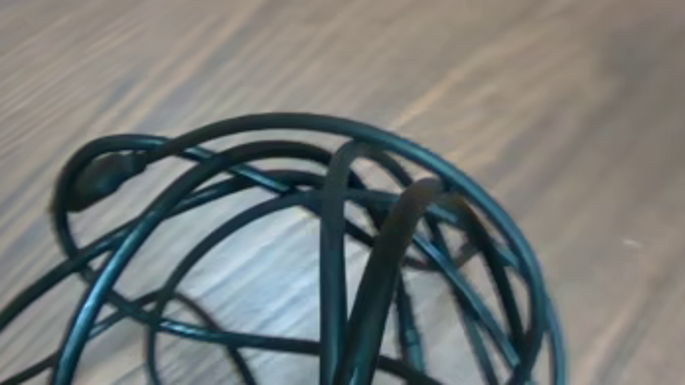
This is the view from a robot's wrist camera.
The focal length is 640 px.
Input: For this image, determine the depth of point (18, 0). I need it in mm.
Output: about 381 mm
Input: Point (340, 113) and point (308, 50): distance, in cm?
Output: about 4.5 cm
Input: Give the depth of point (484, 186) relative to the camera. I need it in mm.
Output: about 362 mm
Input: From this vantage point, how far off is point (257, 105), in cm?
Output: about 36.9 cm
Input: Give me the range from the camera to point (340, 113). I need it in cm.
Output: about 37.2 cm
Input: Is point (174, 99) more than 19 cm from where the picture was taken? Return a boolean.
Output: true
